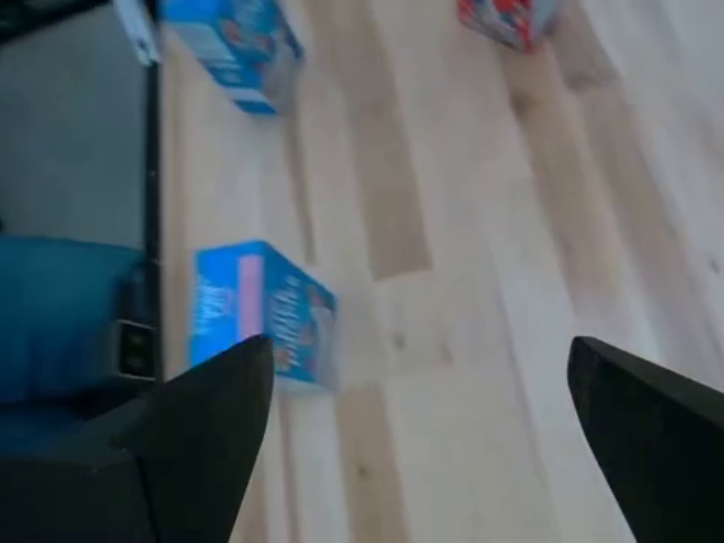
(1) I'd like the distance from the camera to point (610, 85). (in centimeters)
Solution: about 37.2 centimeters
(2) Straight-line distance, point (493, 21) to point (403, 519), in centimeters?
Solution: about 38.6 centimeters
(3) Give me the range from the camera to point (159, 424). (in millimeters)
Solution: about 65 millimeters
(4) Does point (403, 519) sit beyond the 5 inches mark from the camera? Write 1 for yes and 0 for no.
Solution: 1
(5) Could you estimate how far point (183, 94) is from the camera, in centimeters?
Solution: about 50.0 centimeters
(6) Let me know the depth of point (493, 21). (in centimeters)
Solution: about 39.5 centimeters
